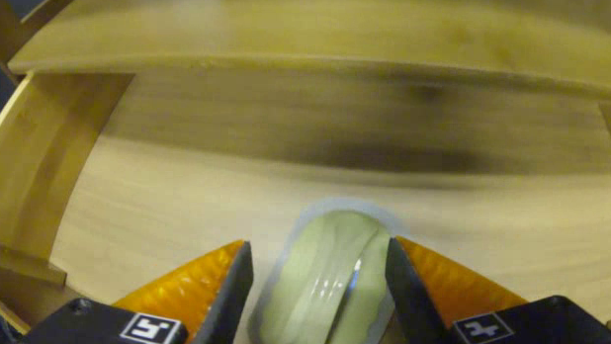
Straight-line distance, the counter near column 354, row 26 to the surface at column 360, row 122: 0.120 m.
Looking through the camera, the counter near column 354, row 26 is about 0.116 m away.
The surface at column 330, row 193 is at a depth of 0.207 m.
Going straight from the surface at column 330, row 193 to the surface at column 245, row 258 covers 0.086 m.
